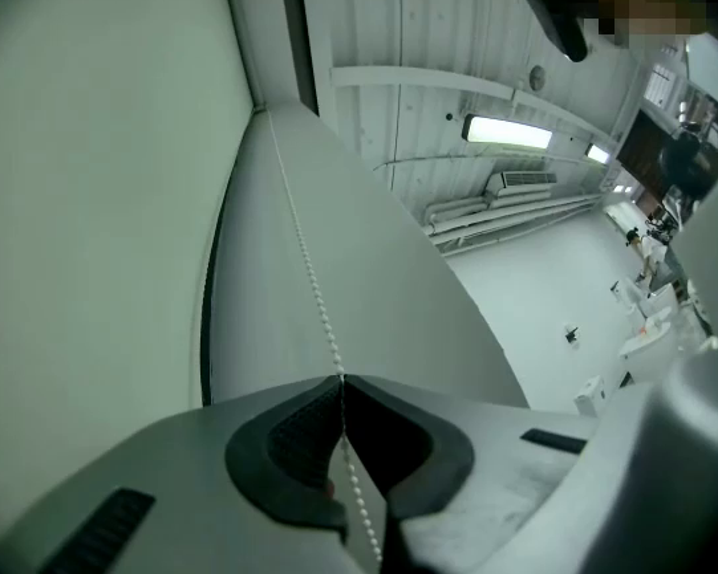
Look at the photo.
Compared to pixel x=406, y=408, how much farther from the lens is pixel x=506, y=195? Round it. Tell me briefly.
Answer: 1.9 m farther.
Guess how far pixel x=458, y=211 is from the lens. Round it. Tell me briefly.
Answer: It's 2.0 m away.
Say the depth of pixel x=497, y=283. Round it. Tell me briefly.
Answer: Close to 2.1 m.
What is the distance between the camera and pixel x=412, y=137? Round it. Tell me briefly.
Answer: The camera is 1.4 m from pixel x=412, y=137.
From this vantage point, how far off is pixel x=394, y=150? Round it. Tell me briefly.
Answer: Approximately 1.4 m.
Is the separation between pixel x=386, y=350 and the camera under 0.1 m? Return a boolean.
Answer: False
